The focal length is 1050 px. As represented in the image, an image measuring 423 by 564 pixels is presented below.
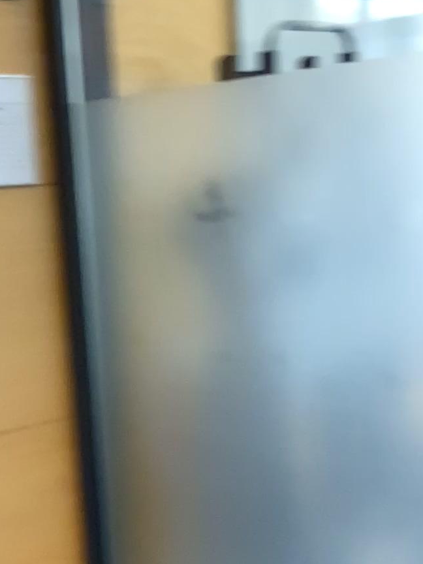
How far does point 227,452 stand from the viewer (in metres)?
1.98

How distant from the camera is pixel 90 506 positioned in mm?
2271

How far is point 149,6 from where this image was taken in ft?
7.51

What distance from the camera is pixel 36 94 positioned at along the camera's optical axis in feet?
7.00

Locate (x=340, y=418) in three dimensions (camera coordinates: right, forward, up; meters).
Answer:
(0.21, 1.74, -0.23)

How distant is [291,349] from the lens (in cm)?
181

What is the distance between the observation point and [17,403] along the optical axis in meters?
2.14

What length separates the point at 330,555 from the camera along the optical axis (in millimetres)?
1793

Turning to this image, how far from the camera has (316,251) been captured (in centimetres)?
174

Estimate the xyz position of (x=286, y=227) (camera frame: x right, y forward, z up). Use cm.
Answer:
(13, 179, 9)

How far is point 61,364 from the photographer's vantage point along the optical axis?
2215mm

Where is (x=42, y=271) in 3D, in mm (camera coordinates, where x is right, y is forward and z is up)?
(-350, 2163, 22)
